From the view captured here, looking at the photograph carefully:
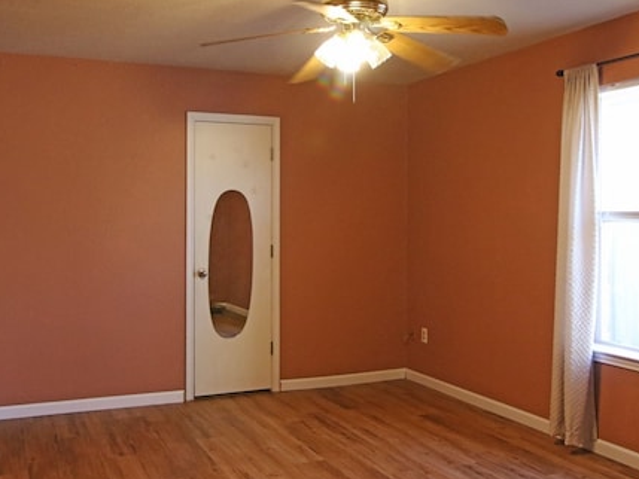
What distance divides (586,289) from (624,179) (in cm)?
66

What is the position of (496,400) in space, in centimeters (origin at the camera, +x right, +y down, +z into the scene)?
(122, 111, 501)

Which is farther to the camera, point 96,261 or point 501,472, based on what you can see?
point 96,261

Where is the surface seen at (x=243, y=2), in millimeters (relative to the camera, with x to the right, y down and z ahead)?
(-390, -1219, 3595)

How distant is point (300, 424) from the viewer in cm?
470

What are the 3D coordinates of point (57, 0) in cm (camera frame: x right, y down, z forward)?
(-134, -122, 353)

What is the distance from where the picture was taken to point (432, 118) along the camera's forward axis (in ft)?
18.6

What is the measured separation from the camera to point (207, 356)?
5.33m

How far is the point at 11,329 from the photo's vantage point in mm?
4723

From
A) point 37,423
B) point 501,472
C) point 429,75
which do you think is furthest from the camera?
point 429,75

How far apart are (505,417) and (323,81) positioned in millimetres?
2861

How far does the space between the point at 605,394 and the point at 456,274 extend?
1.56 metres

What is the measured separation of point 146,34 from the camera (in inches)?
166

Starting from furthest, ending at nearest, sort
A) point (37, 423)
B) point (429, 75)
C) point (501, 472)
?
point (429, 75), point (37, 423), point (501, 472)

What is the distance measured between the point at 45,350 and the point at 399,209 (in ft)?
9.79

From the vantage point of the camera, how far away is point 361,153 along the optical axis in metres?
5.83

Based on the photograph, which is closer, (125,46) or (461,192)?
(125,46)

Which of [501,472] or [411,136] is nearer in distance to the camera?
[501,472]

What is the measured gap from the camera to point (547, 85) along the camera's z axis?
4.52 meters

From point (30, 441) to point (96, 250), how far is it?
1325 millimetres

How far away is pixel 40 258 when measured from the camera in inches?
189

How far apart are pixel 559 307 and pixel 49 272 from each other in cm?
331

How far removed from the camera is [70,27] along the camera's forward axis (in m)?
4.04
